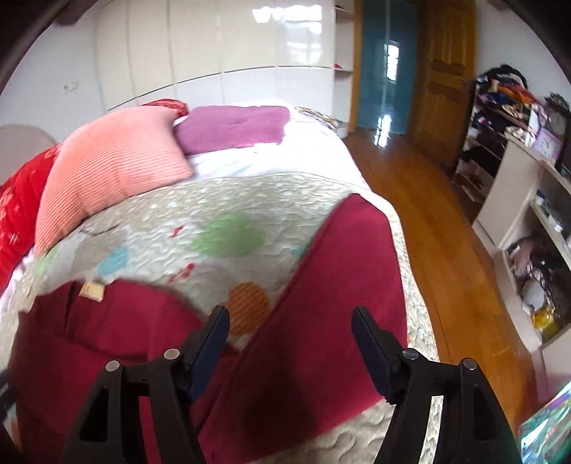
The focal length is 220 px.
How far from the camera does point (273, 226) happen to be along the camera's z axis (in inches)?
10.40

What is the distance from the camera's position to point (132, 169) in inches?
11.69

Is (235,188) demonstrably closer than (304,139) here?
Yes

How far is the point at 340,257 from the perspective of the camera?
0.712ft

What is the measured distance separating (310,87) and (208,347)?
186.4 centimetres

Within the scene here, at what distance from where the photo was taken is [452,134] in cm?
141.8

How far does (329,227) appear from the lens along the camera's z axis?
24.5 centimetres

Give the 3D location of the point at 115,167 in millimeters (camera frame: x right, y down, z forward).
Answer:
(-302, -152, 278)

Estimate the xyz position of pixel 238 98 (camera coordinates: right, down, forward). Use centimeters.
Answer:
(-37.9, -122.4, 139.5)

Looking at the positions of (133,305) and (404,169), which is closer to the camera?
(133,305)

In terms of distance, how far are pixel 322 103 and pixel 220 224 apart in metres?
1.73

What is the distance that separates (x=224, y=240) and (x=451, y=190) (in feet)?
6.28

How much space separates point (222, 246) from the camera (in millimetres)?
246

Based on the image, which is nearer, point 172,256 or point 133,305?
point 133,305

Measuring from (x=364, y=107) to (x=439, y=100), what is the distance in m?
0.94

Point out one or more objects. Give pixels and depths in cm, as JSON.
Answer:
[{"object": "purple cushion", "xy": [232, 125], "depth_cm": 50.4}, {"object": "wooden floor", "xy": [439, 221], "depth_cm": 113.1}]

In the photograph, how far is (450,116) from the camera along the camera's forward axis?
1361 millimetres

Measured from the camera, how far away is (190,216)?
0.954ft
